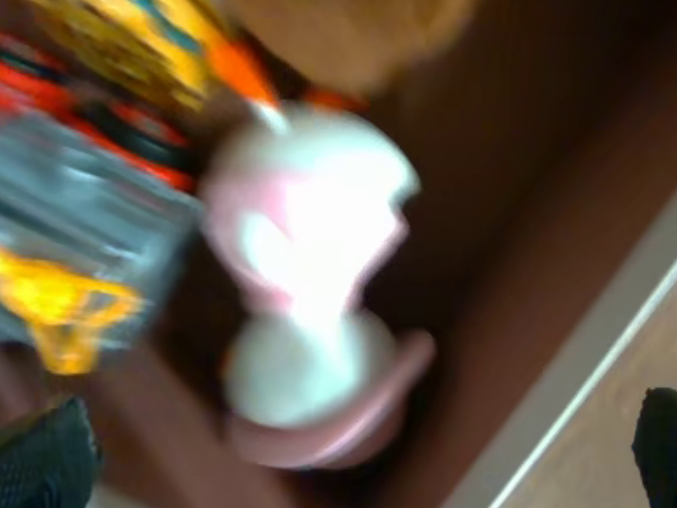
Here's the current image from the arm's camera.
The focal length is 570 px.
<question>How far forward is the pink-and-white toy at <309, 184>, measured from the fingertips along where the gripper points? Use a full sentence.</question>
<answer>The forward distance from the fingertips along the gripper's axis to the pink-and-white toy at <309, 184> is 0.07 meters.</answer>
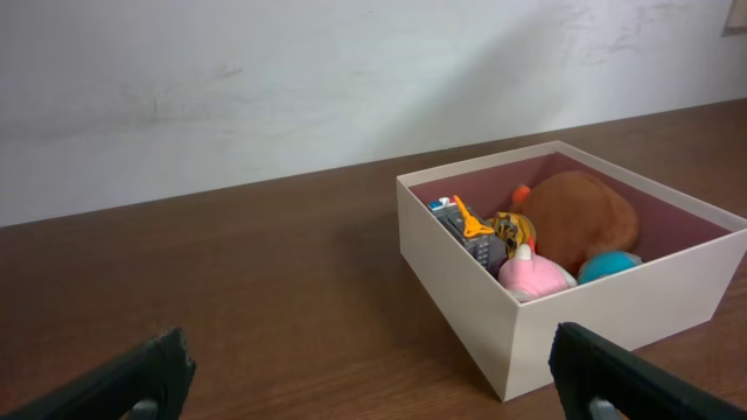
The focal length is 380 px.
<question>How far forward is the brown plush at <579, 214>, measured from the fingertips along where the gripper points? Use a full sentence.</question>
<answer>The forward distance from the fingertips along the gripper's axis to the brown plush at <579, 214> is 0.22 meters.</answer>
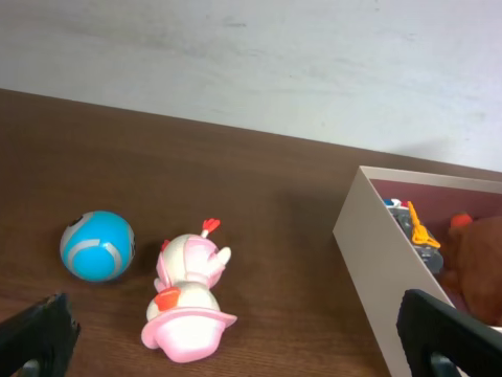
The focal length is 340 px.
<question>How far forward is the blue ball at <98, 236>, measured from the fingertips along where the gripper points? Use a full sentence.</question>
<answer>The forward distance from the fingertips along the gripper's axis to the blue ball at <98, 236> is 0.15 meters.</answer>
